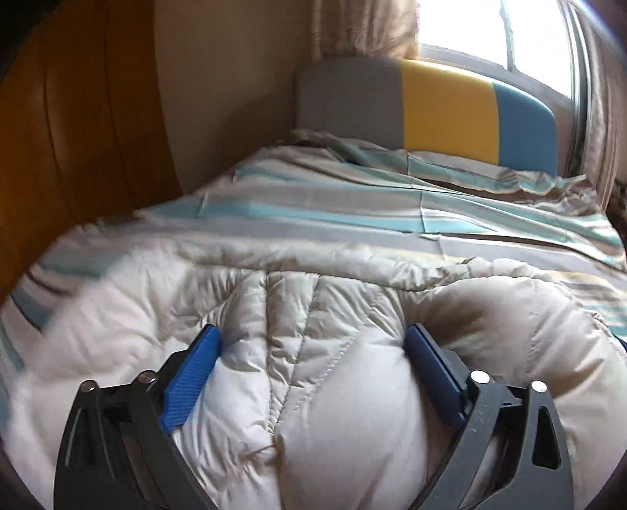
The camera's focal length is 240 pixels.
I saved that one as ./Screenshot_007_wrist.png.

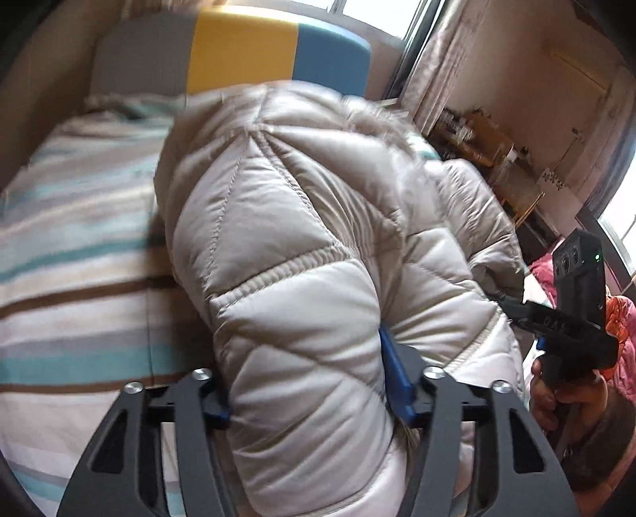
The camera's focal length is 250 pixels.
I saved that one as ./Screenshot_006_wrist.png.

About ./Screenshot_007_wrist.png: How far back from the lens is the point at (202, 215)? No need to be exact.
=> It's about 43 centimetres away.
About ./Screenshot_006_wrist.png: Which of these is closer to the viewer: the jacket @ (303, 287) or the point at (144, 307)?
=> The jacket @ (303, 287) sits closer.
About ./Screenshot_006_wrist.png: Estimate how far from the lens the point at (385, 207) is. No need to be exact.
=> Somewhere near 12 centimetres.
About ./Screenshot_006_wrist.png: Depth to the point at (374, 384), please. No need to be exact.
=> I'd estimate 8 centimetres.
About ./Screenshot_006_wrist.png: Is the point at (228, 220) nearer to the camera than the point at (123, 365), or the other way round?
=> That's the point at (228, 220).
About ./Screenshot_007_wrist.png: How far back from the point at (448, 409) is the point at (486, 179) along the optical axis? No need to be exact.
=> My estimate is 58 centimetres.
